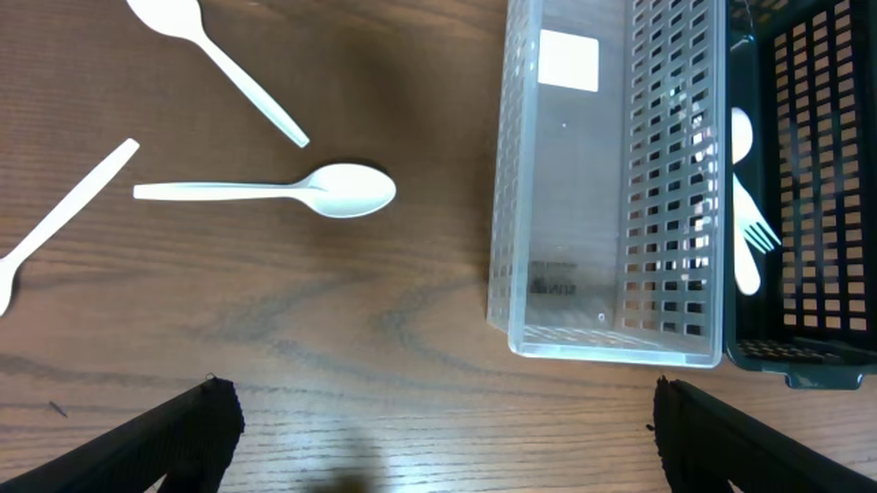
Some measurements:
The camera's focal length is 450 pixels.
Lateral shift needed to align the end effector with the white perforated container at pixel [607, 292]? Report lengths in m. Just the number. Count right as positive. 0.127
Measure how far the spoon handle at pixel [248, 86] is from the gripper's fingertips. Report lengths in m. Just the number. 0.285
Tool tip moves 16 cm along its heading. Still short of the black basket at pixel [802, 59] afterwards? yes
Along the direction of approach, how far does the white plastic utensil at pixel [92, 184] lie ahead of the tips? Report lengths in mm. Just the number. 198
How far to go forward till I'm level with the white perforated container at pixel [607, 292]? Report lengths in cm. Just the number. 22.1
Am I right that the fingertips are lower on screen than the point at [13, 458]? no
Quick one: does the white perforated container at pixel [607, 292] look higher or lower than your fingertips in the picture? higher
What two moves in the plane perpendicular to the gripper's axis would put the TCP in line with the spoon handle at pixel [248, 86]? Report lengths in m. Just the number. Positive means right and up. [-0.132, 0.037]
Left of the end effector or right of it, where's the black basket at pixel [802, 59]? right
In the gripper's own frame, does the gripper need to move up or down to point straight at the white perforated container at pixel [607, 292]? down
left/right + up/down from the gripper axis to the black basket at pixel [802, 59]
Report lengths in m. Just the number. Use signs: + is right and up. [0.287, 0.052]
